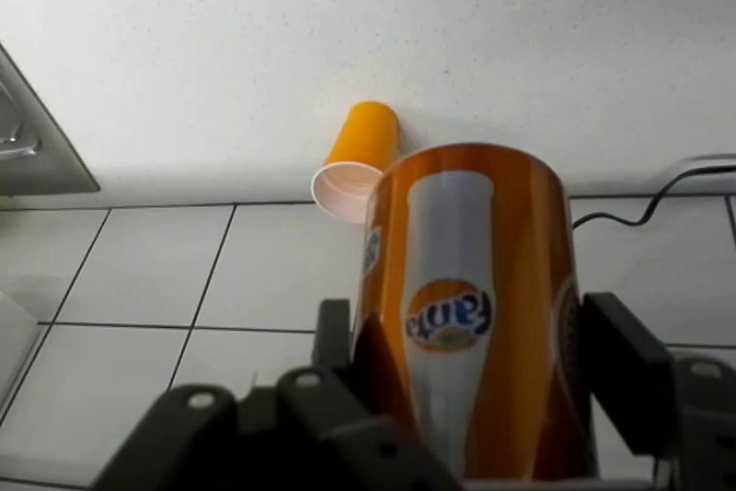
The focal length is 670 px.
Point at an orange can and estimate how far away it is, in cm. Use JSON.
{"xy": [466, 335], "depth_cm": 12.8}
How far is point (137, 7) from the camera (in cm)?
69.9
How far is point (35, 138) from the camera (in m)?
0.90
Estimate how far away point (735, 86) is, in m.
0.63
